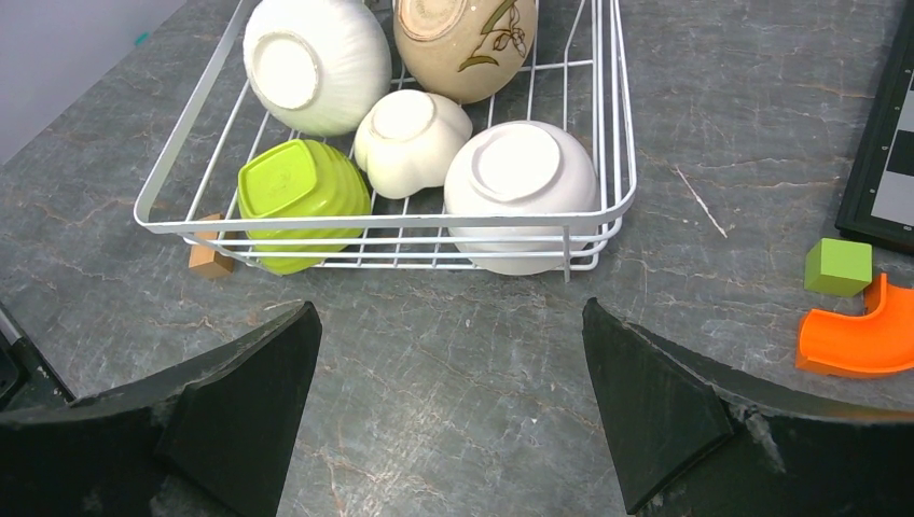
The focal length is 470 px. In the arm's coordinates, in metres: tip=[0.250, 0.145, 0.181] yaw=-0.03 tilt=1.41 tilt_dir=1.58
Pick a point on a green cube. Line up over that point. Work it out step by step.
Green cube: pixel (839, 266)
Going straight down, the gripper lands at: (513, 416)
Offset right in the picture ≈ 0.196 m
Offset up in the picture ≈ 0.070 m
Picture right, in the arm's axes = (cos(yaw), sin(yaw)) = (cos(-0.03), sin(-0.03)) = (1.000, -0.030)
Picture up, in the arm's axes = (-sin(yaw), cos(yaw)) = (0.030, 1.000)
Move = offset right * picture right + offset up * picture up = 0.196 * (1.000, -0.030) + 0.070 * (0.030, 1.000) = (0.198, 0.064) m
New position = tip + move = (0.250, 0.145) + (0.198, 0.064) = (0.448, 0.209) m
Distance to move = sqrt(0.198^2 + 0.064^2) = 0.208 m
Lined up to begin with (within 0.02 m)? 0.208 >= 0.02, so no
